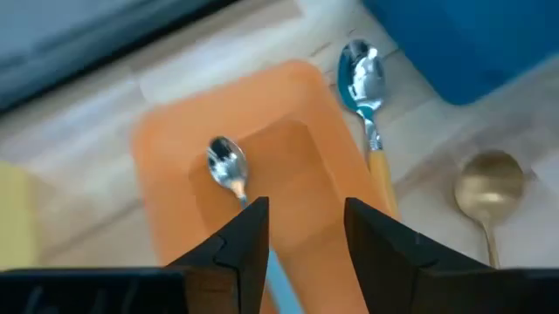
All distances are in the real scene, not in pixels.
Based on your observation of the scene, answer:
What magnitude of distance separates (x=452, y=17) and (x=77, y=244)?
322mm

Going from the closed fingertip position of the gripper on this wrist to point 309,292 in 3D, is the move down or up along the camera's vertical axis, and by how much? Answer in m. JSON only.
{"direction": "down", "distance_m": 0.077}

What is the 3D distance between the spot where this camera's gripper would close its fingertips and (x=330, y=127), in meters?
0.100

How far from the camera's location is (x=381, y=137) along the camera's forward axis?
0.768 feet

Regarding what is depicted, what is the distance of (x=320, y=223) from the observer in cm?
21.7

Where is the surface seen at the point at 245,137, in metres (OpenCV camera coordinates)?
(-0.030, -0.019, 0.239)

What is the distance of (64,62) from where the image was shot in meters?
0.256

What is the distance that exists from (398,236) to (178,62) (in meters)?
0.257

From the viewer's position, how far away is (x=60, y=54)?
260 millimetres

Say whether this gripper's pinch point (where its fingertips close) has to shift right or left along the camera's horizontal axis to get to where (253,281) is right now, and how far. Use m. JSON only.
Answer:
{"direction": "left", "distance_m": 0.018}

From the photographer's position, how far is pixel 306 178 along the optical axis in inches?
8.96

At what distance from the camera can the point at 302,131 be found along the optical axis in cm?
23.8

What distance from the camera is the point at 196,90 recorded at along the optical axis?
0.256 meters

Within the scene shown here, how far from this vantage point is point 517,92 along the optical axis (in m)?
0.239

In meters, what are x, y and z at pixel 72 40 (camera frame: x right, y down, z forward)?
(-0.199, -0.113, 0.266)

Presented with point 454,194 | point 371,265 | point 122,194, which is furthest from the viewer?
point 122,194

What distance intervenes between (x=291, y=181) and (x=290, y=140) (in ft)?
0.114

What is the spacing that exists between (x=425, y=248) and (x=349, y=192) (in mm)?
153

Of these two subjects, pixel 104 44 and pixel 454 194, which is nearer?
pixel 454 194

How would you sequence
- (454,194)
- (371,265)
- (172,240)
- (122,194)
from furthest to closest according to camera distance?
(122,194), (454,194), (172,240), (371,265)

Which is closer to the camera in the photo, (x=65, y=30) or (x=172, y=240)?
(x=172, y=240)

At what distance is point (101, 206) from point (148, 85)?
0.114m

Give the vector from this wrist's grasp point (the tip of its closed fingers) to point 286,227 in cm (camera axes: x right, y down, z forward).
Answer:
(-0.6, 3.3, 10.8)

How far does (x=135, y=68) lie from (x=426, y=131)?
0.268 meters

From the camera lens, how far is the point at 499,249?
0.672 ft

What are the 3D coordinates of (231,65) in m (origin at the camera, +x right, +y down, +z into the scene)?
(-0.047, -0.087, 0.261)

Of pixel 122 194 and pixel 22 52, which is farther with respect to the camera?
pixel 22 52
